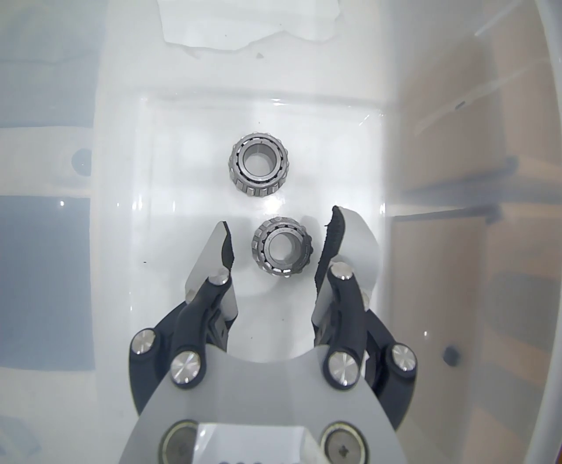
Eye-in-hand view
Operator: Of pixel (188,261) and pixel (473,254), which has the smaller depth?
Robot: pixel (473,254)
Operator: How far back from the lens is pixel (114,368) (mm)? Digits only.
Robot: 131
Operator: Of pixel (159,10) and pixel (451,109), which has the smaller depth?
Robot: pixel (451,109)
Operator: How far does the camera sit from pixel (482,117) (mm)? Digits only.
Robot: 84
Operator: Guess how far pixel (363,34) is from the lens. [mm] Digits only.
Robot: 146
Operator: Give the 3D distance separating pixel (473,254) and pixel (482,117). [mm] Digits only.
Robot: 61
